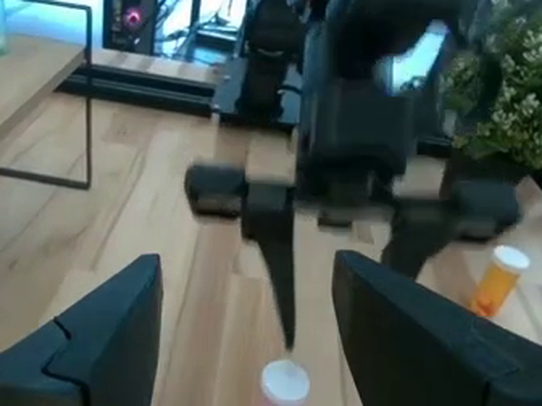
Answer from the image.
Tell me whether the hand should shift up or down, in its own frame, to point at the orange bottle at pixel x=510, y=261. Down.
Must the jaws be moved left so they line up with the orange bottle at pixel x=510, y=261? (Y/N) N.
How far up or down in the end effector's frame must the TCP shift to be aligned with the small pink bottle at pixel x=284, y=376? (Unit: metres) 0.144 metres down.
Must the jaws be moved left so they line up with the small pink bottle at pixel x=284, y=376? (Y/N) N.
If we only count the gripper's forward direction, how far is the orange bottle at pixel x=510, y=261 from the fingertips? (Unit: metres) About 0.269 metres.
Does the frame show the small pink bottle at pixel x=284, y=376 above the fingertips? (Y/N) N.
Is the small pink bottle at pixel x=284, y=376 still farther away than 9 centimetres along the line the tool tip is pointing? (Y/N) Y.
